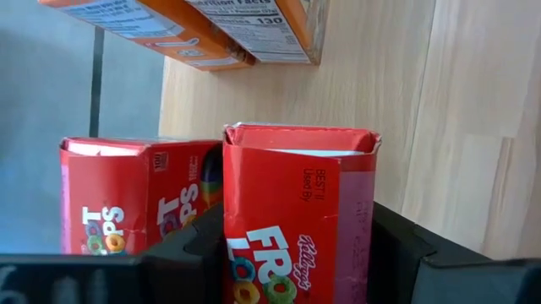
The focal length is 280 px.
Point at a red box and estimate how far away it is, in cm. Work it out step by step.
Location: (299, 169)
Opposite edges: (225, 213), (371, 213)
Size in pixels = 371 - 225 = 146 px
True size ≈ 3.6 cm
Depth = focal length · true size / size in pixels = 280 · 3.6 / 146 = 6.9 cm
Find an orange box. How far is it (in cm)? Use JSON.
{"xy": [161, 24], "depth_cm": 11.9}
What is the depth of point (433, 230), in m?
0.303
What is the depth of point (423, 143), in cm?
30.2
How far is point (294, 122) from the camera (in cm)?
19.5
